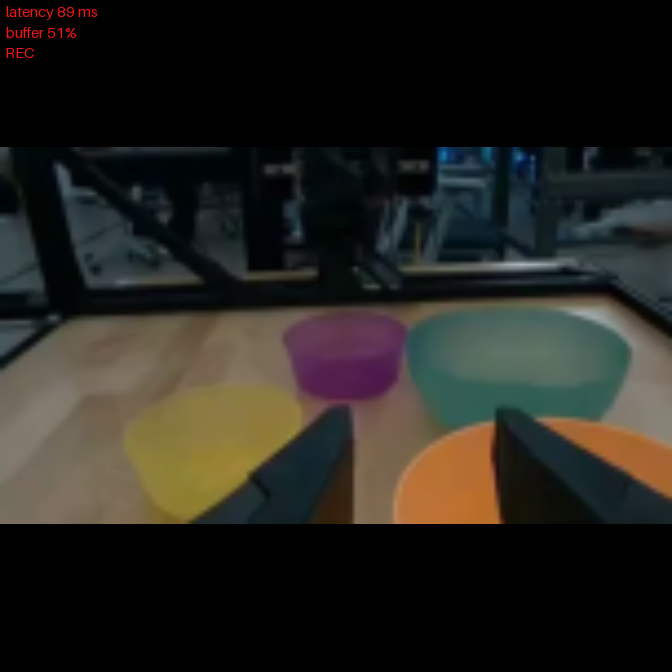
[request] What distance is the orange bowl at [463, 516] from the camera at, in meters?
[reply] approximately 0.32 m
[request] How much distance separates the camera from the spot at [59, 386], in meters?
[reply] approximately 0.53 m
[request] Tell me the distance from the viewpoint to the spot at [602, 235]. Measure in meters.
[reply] approximately 2.49 m
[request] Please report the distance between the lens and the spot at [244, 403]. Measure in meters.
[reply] approximately 0.43 m
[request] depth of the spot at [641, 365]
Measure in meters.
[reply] approximately 0.52 m
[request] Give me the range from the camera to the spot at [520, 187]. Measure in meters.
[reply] approximately 2.83 m
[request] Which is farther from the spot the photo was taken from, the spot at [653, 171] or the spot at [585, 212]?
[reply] the spot at [585, 212]
